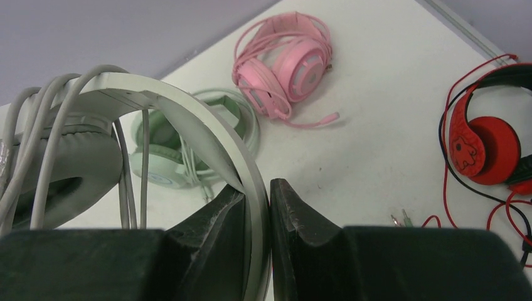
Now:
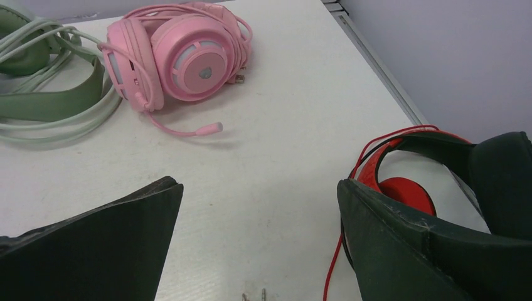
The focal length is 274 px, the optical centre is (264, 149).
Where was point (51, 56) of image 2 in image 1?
hidden
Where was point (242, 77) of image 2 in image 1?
[330, 66]
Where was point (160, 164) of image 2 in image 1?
[301, 150]
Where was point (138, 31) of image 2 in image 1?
[263, 68]
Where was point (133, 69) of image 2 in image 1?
[270, 96]
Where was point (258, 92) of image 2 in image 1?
[347, 73]
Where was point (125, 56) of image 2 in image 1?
[264, 90]
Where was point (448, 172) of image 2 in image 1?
[526, 92]
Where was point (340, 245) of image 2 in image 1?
[447, 170]
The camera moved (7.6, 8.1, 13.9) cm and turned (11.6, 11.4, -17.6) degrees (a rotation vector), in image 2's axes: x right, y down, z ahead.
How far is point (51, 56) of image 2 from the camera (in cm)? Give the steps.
Match in image 1: hidden, so can't triangulate
Estimated depth ≈ 38.3 cm
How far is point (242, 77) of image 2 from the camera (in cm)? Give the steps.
Match in image 1: (330, 66)
Lens distortion: small
Without the rotation = (330, 66) rotated by (-11.6, -11.4, 17.6) degrees = (286, 139)
Disparity in y = 139 - 77 = 62 px
Pixels from centre = 139 - 149 = -10 px
Depth = (focal length · move down - pixels from centre · move ahead) / disparity = (274 · 8.1 - (-10) · 13.9) / 62 = (2219.4 - (-139)) / 62 = 2358.4 / 62 = 38.0 cm
